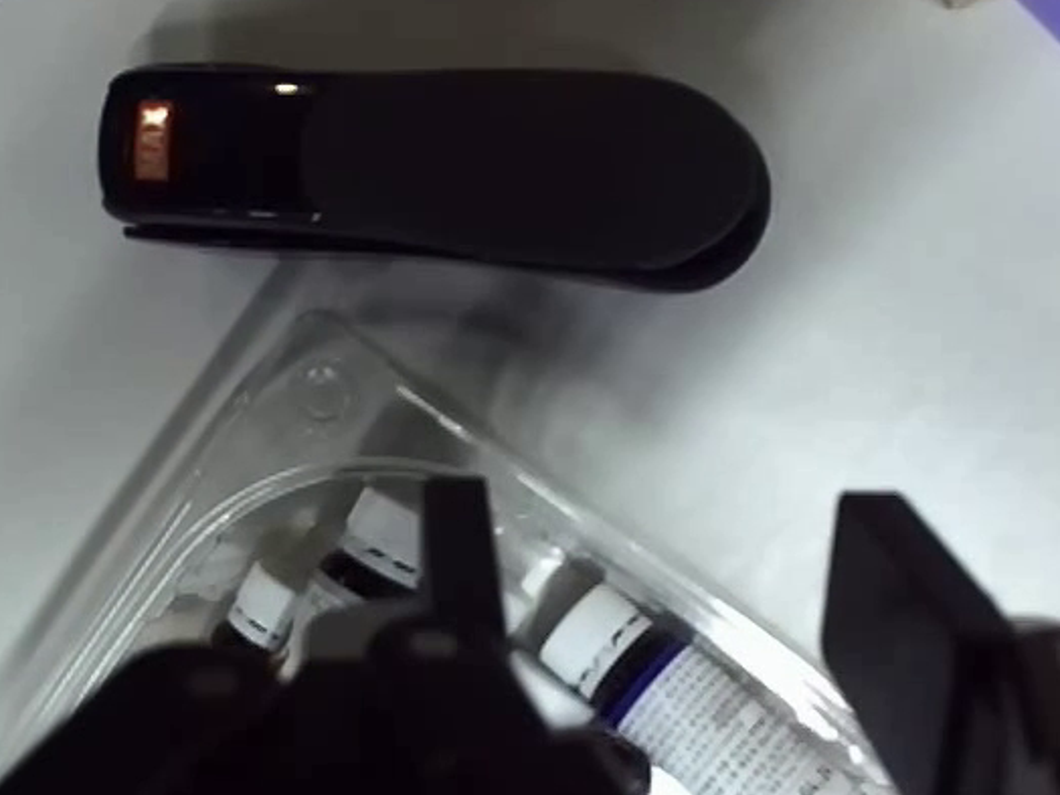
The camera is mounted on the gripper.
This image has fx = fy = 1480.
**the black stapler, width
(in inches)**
1.4 in

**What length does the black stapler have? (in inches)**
5.0 in

